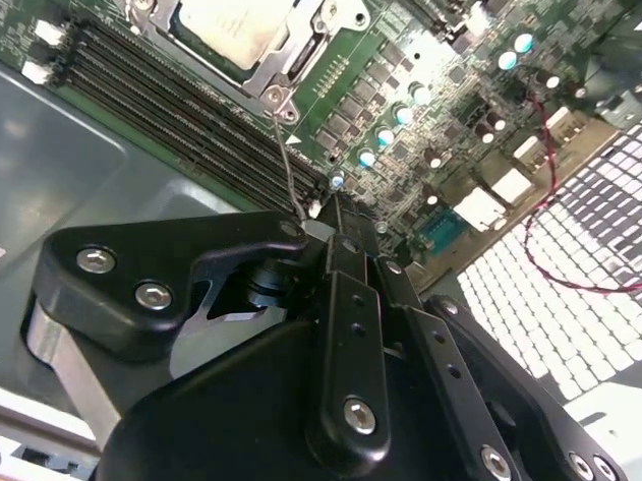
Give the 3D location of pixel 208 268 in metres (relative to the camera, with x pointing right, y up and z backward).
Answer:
(-0.025, -0.006, -0.088)

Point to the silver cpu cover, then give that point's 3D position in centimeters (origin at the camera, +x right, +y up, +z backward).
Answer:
(292, 60), at (-1.3, 8.4, -18.8)

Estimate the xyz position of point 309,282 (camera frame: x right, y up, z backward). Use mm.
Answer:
(-3, -12, -115)

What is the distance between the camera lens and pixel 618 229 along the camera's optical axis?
154 mm

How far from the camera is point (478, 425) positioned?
0.071 meters

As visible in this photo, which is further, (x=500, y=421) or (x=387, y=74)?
(x=387, y=74)

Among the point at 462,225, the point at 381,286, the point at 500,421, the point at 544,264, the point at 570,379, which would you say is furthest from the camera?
the point at 462,225

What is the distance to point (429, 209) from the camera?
237 mm

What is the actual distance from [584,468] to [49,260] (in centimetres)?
10.4

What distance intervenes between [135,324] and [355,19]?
17.2 cm

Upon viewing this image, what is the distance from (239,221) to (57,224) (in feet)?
0.614

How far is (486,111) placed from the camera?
198 mm

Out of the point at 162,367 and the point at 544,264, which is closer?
the point at 162,367

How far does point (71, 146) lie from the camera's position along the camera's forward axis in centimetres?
20.6

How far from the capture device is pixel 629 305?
137mm

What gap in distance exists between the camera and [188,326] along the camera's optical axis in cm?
9.0

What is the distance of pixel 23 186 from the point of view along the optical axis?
0.724 ft

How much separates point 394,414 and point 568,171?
166mm

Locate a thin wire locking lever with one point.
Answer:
[291,181]
